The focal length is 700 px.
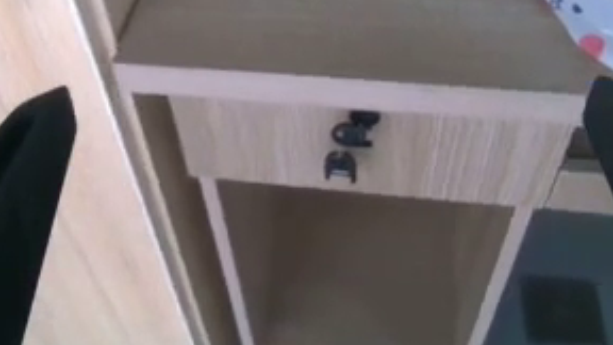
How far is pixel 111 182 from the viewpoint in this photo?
1.950 feet

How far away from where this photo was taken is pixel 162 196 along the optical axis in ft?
2.08

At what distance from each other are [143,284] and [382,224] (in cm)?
43.6

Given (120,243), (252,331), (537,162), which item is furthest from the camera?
(252,331)

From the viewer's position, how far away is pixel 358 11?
506mm

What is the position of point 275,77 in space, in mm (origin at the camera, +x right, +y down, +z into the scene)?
(-21, -63, 471)

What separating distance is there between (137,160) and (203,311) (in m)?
0.31

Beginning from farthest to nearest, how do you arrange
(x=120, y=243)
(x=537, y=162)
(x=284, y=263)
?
1. (x=284, y=263)
2. (x=120, y=243)
3. (x=537, y=162)

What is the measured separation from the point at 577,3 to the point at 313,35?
174 millimetres

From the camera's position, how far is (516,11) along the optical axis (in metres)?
0.50

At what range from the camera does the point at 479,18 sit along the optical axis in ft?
1.63

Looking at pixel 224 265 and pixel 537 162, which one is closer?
pixel 537 162

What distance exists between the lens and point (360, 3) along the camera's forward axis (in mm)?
510

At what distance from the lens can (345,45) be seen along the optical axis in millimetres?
485

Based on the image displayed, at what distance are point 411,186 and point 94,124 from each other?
0.841ft

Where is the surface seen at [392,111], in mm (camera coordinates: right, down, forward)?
(61, -42, 501)

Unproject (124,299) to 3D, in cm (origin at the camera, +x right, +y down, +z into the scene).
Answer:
(-20.3, 14.2, 77.4)

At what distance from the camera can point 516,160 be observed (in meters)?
0.53

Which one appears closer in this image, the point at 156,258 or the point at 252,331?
the point at 156,258

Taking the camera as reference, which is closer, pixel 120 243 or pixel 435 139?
pixel 435 139

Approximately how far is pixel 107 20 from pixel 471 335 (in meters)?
0.55

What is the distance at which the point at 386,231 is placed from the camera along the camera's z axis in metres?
1.06

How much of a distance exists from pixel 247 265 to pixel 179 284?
93 mm
